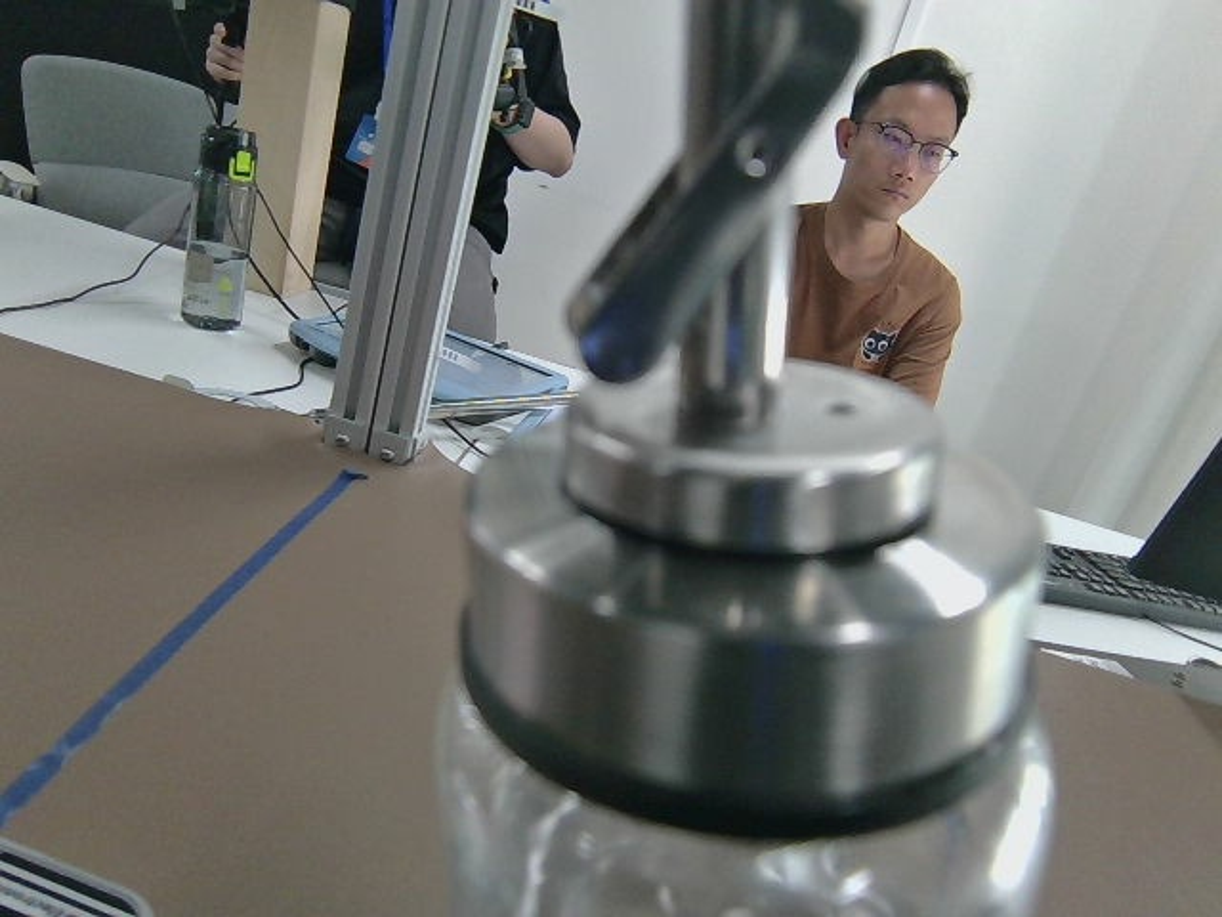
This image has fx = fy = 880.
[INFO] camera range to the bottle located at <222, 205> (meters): 1.02
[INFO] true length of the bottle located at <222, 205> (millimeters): 239
